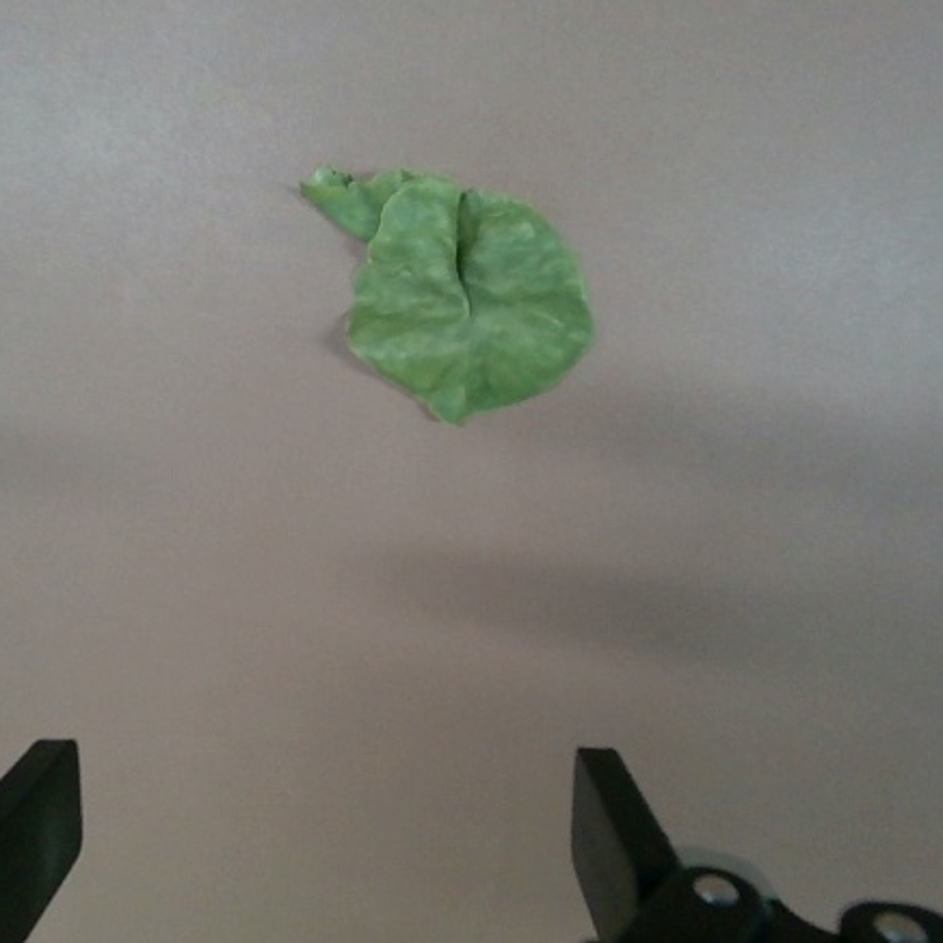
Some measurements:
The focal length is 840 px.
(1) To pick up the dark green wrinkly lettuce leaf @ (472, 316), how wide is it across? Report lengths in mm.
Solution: 98 mm
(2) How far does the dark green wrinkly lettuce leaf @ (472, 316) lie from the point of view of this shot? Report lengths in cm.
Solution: 37.7 cm
